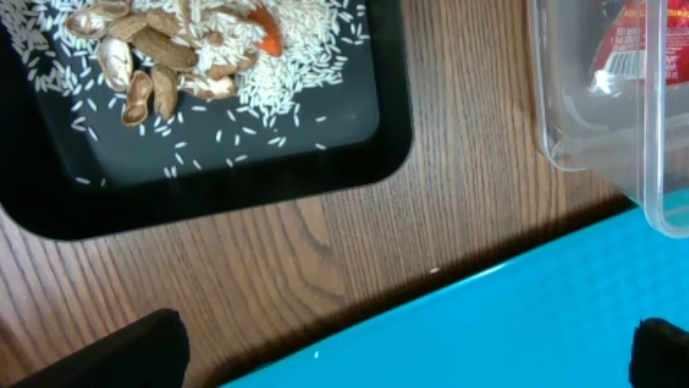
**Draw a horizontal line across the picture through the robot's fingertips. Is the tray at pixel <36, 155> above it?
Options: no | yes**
yes

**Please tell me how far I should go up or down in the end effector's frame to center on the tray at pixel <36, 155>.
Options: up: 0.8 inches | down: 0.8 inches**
down: 0.8 inches

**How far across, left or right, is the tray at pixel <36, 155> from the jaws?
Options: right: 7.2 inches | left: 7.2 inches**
left: 7.2 inches

